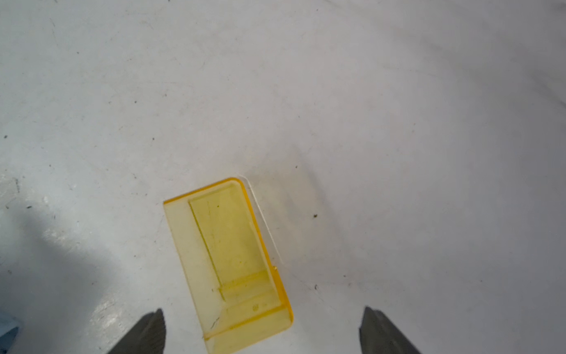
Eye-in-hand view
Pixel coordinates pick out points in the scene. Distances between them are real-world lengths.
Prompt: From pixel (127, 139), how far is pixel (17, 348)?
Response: ~12 cm

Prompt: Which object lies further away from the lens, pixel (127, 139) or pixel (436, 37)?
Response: Pixel (436, 37), by depth.

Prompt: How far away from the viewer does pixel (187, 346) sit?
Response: Estimated at 15 cm.

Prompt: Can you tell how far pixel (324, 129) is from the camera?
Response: Around 16 cm.

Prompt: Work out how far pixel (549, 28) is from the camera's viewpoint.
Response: Roughly 17 cm.

